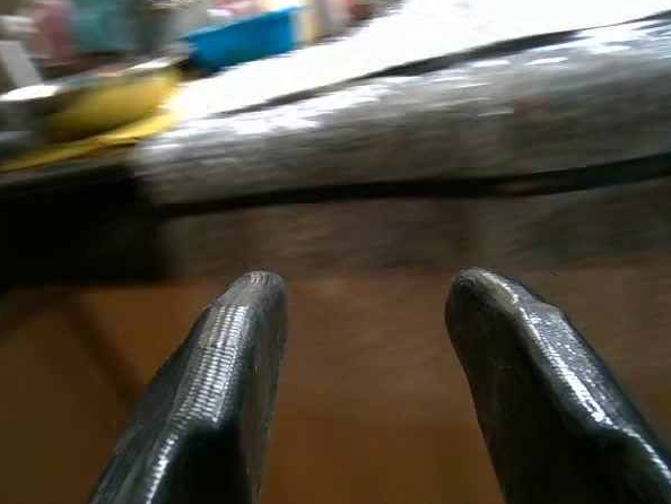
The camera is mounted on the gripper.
Distance of the spot at pixel (418,25) from the lens? Answer in metres.
Answer: 0.251 meters
Which lies at a shorter distance from the camera: the spot at pixel (620,198) or the spot at pixel (336,196)?
Answer: the spot at pixel (620,198)
distance camera the spot at pixel (432,214)
Answer in metres.
Answer: 0.236 meters
Let me check the distance from the spot at pixel (432,214) to the spot at pixel (620,198). Answer in metres.
Answer: 0.086 meters
How far apart are the spot at pixel (549,100) and the spot at pixel (444,9) in real space, point to point? Answer in metres.
Answer: 0.086 meters
Is the spot at pixel (444,9) less than 0.4 meters out from the lens?
Answer: yes
How far off is the spot at pixel (549,100) from whoever took this picture? Answer in metres.
Answer: 0.200 meters
